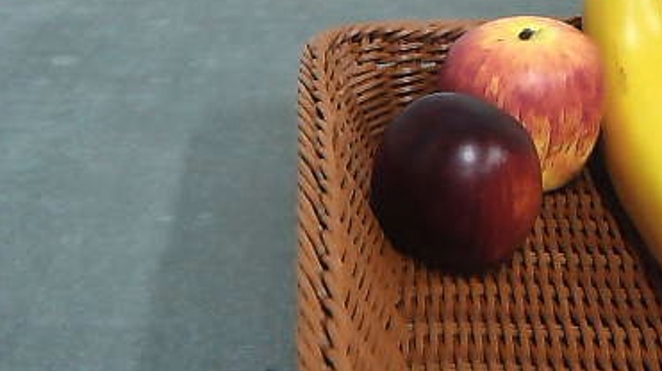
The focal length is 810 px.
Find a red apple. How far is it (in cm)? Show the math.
Pixel: (536, 66)
Edges: (477, 27), (595, 141)
Span in pixels = sqrt((595 - 477)**2 + (141 - 27)**2) = 164 px
True span ~ 6.8 cm
Distance from the camera = focal length * true span / span in pixels = 810 * 6.8 / 164 = 33.6 cm
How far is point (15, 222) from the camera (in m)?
0.369
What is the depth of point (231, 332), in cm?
30.4
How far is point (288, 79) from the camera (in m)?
0.494
